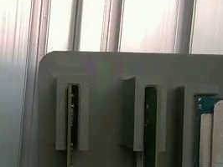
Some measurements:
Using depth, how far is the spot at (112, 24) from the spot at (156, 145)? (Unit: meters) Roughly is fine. About 0.07 meters
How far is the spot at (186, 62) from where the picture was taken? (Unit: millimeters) About 188 millimeters
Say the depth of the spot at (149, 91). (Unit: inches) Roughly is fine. About 6 inches
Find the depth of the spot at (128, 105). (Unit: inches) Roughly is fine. About 7 inches
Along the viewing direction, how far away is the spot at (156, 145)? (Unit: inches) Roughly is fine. About 6 inches
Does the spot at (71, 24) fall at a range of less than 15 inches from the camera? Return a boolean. True
